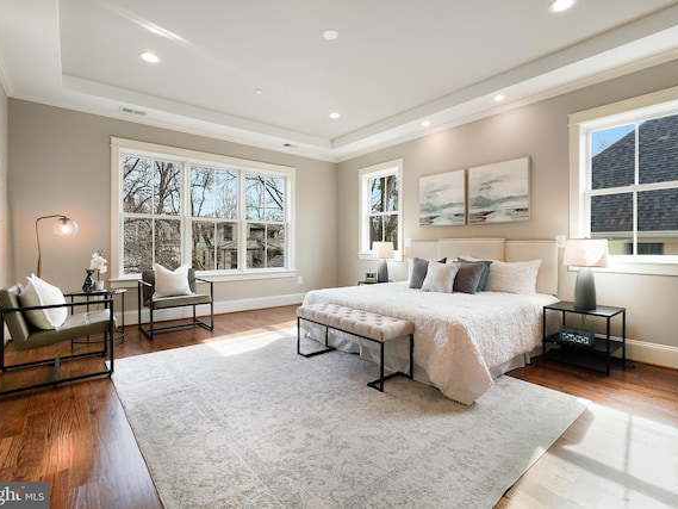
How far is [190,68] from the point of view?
3745 millimetres

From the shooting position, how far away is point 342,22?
2.95 metres

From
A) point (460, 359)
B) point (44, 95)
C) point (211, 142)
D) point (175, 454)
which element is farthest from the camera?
point (211, 142)

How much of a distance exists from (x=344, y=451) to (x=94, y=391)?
2.06 meters

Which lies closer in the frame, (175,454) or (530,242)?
(175,454)

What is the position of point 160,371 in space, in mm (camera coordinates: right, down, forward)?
(-1570, 1030, 3138)

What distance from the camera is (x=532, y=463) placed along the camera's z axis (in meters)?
1.78

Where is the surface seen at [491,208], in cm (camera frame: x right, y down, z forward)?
(194, -59, 439)

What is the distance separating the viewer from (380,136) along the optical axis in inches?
219

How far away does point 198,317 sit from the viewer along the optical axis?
5.37 metres

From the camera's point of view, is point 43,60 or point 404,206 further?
point 404,206

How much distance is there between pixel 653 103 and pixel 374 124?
3.37 m

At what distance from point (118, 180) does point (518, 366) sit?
5.23m

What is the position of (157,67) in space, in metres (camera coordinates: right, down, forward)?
(-1.90, -1.97, 3.75)

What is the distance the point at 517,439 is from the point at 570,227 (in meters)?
2.61

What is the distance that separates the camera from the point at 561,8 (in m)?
2.71

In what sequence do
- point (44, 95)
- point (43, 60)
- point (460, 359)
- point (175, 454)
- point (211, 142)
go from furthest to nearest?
point (211, 142) > point (44, 95) > point (43, 60) > point (460, 359) > point (175, 454)

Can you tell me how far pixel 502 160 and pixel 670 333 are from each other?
7.99 ft

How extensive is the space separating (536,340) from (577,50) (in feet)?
8.99

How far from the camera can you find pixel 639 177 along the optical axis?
10.9ft

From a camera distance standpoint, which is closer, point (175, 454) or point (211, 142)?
point (175, 454)

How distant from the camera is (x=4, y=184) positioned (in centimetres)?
387

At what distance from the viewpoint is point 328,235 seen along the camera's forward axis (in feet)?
22.8
